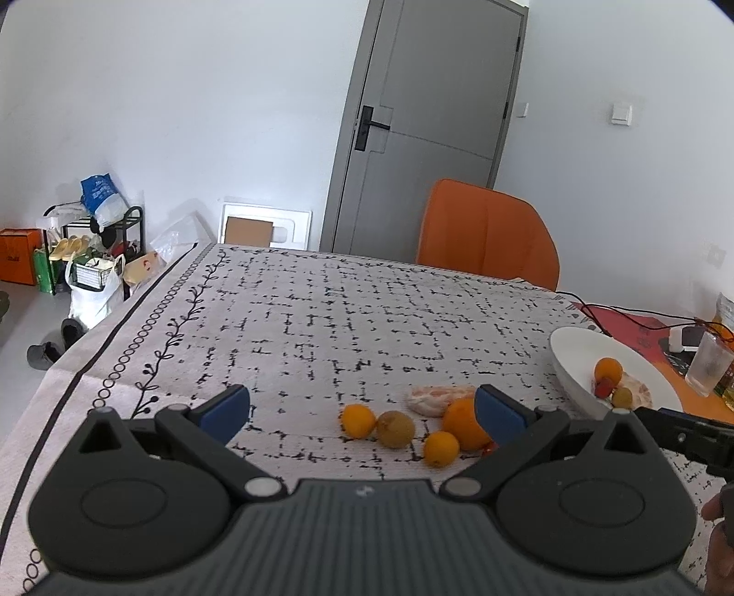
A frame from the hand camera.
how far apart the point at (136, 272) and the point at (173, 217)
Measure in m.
0.37 m
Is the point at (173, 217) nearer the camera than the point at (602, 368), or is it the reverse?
the point at (602, 368)
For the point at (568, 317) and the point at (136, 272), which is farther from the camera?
the point at (136, 272)
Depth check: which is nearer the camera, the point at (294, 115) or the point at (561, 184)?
the point at (561, 184)
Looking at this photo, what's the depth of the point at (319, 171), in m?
1.59 m
